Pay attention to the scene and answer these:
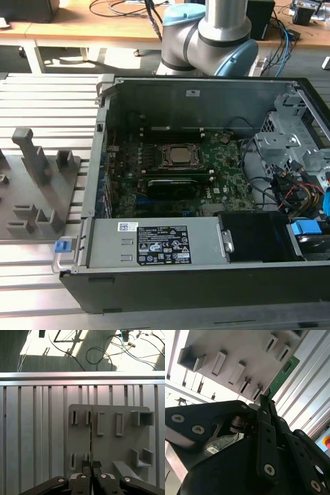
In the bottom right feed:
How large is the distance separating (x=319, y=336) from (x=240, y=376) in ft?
0.631

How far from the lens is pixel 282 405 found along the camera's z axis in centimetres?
37.5

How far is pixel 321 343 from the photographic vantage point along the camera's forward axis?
0.284 m

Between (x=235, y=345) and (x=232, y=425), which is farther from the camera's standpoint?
(x=235, y=345)

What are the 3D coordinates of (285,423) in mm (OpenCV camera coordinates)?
(36, 10, 128)

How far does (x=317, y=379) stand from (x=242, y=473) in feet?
1.099

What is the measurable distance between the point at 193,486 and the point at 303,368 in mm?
332

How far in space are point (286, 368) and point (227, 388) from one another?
8.89 inches

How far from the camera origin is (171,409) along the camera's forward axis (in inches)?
3.18

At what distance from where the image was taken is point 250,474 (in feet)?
0.221

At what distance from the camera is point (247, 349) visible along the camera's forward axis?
297 mm

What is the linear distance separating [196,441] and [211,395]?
1.039 feet

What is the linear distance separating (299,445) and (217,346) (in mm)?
283

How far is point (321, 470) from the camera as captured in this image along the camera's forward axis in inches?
3.82

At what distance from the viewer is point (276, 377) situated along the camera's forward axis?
0.528 ft

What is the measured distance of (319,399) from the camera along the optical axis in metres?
0.356

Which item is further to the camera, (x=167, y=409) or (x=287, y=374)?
(x=287, y=374)

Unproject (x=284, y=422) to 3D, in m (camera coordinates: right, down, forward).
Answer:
(0.036, 0.010, 0.129)

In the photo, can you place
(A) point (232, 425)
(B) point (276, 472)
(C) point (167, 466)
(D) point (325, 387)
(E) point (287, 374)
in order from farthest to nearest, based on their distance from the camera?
(D) point (325, 387), (E) point (287, 374), (A) point (232, 425), (C) point (167, 466), (B) point (276, 472)

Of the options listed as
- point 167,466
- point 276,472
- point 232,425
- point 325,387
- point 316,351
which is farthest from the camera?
point 325,387

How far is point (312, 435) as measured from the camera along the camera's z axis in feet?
1.397

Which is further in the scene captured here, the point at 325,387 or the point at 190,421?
the point at 325,387

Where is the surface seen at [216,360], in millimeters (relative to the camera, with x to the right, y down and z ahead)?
(-69, -115, 303)
